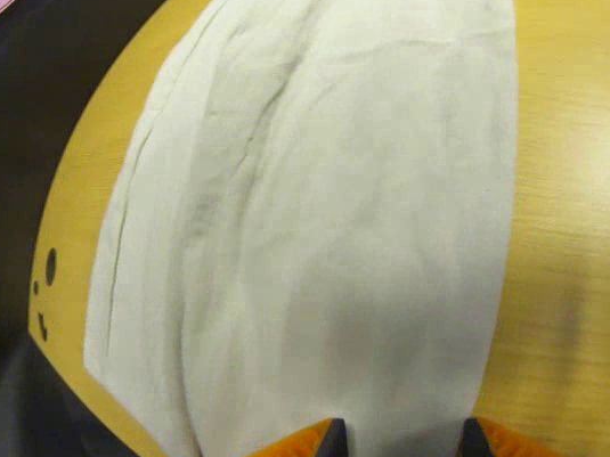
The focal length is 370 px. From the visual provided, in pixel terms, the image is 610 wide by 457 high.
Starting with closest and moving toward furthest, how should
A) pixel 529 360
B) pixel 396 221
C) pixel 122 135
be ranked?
pixel 529 360
pixel 396 221
pixel 122 135

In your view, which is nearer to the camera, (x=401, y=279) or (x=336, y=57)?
(x=401, y=279)

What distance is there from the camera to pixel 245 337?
18.3cm

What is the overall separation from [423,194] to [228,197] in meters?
0.12

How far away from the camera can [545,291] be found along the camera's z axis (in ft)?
0.38

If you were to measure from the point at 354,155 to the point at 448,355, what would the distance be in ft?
0.38

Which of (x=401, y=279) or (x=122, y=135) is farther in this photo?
(x=122, y=135)

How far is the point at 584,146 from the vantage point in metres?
0.12

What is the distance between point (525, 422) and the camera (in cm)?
10.5

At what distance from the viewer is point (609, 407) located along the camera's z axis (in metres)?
0.09

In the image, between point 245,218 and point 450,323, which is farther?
point 245,218

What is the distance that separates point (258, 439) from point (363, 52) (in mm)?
256

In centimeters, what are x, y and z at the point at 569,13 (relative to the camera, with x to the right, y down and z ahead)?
(14.2, -15.8, 14.1)

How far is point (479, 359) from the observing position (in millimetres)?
123

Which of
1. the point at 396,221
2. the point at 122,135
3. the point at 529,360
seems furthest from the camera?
the point at 122,135

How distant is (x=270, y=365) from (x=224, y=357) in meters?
0.03

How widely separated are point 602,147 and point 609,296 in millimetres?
76

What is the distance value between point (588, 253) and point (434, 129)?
9.7 centimetres

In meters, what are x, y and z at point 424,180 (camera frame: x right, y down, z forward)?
(0.053, -0.025, 0.157)

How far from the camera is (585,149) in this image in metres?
0.12

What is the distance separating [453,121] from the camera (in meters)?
0.16

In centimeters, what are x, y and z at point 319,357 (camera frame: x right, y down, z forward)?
(0.5, 6.7, 15.8)

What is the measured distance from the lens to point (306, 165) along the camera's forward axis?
193mm
